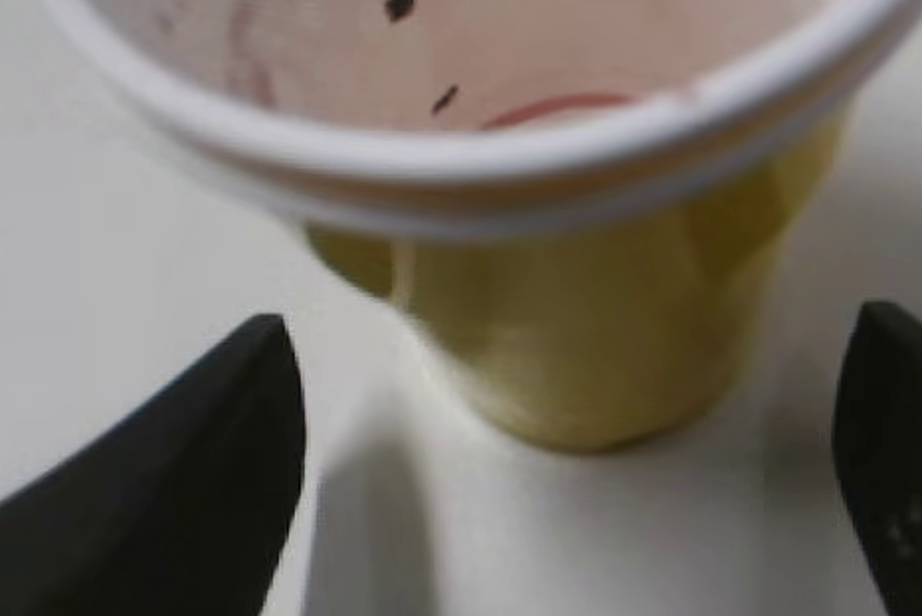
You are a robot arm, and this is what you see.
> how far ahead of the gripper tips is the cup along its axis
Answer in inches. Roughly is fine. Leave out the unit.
1
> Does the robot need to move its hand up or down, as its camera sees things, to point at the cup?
up
